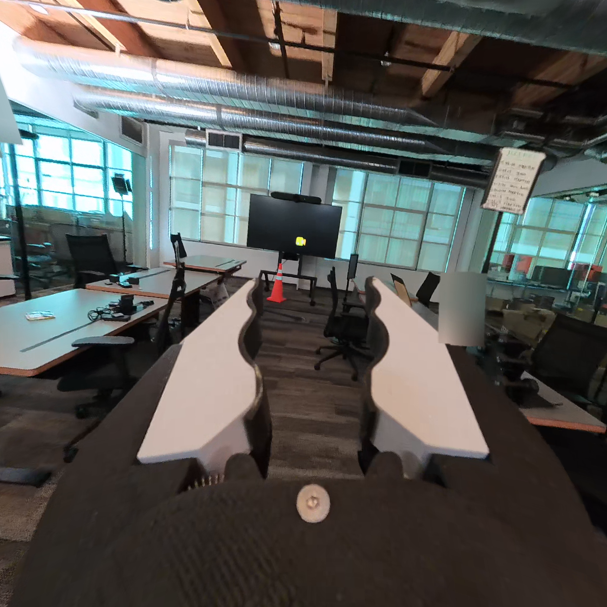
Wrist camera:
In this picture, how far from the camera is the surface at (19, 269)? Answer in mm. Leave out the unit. 4105
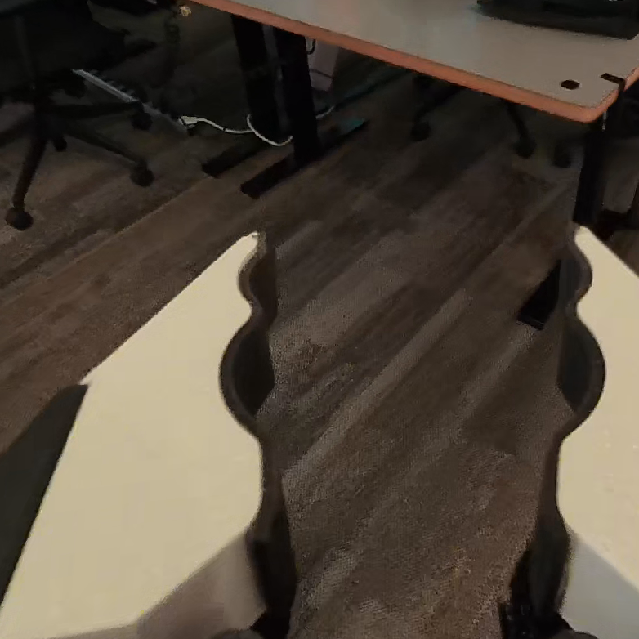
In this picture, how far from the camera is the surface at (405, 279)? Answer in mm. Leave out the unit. 1861
